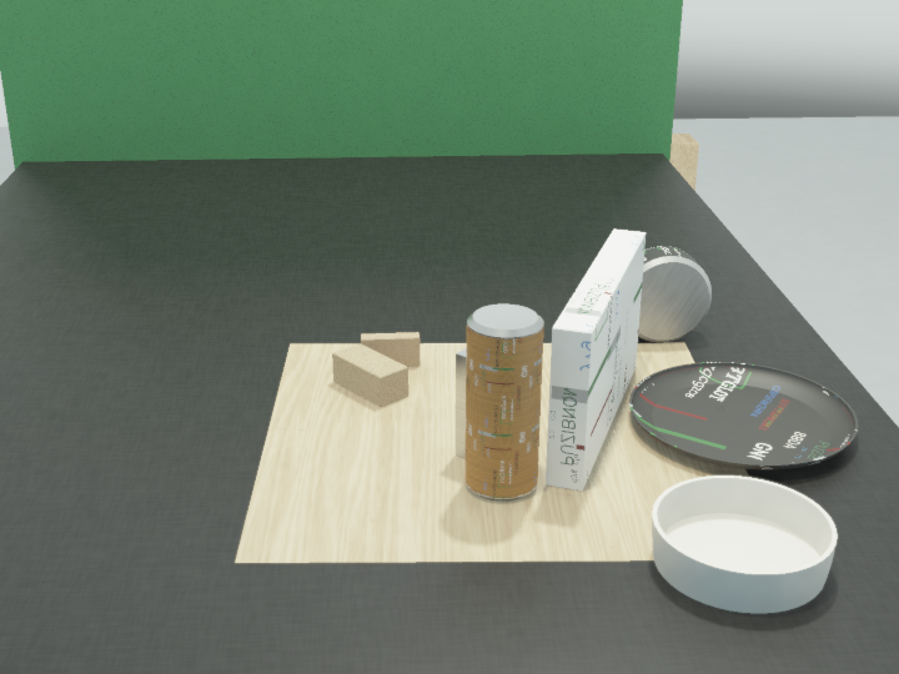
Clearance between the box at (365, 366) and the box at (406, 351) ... 0.7 cm
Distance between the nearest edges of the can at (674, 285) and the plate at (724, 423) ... 7.1 cm
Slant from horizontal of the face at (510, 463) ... 90°
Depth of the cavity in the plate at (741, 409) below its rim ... 1.2 cm
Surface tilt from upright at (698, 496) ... 5°
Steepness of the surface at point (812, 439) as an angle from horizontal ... 0°
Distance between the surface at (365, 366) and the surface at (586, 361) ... 23.6 cm
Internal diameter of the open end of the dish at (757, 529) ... 11.1 cm
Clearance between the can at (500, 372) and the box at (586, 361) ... 0.6 cm
